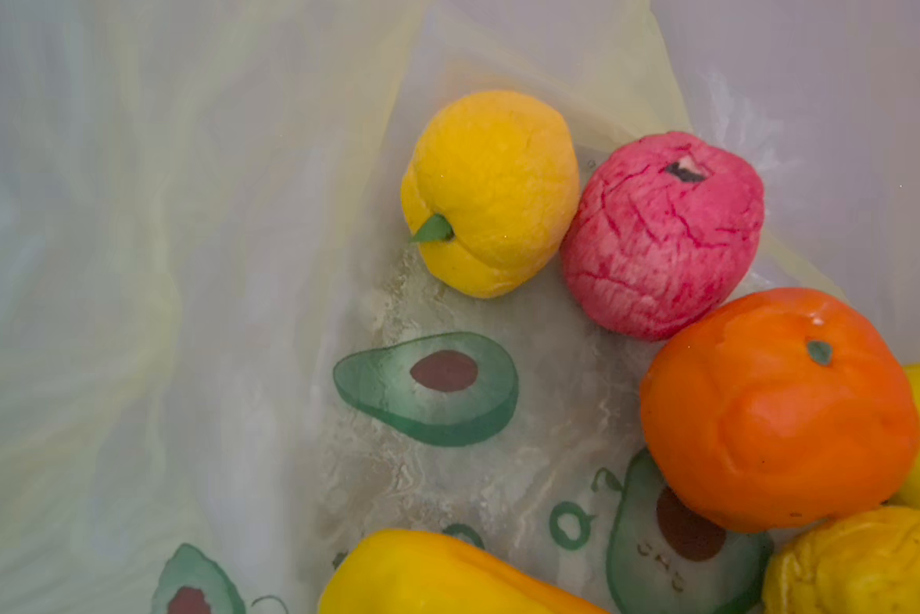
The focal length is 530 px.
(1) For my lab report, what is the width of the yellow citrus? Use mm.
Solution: 58 mm
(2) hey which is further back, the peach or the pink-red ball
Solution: the pink-red ball
